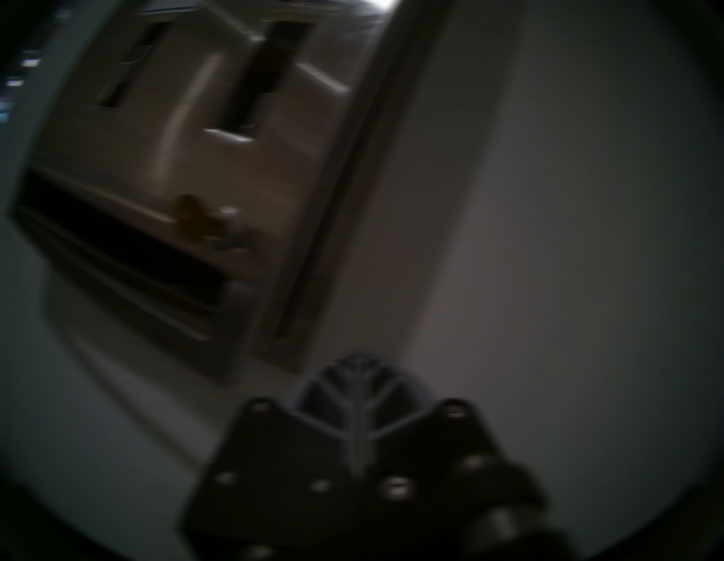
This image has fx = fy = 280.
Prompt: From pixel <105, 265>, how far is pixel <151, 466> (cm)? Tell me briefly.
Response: Close to 20.5 centimeters.

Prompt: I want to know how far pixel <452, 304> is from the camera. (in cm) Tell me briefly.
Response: 23.5 centimeters from the camera.

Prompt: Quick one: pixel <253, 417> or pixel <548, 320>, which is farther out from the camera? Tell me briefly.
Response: Looks like pixel <548, 320>.

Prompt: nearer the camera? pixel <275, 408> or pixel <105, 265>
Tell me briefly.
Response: Going with pixel <275, 408>.

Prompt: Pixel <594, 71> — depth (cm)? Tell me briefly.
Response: Somewhere near 24.3 centimeters.

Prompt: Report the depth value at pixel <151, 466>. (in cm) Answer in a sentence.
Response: It's about 22.7 centimeters away.

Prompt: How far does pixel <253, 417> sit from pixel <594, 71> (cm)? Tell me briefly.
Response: Around 45.4 centimeters, point to point.

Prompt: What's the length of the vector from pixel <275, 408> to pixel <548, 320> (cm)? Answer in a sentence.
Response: It comes to 26.0 centimeters.

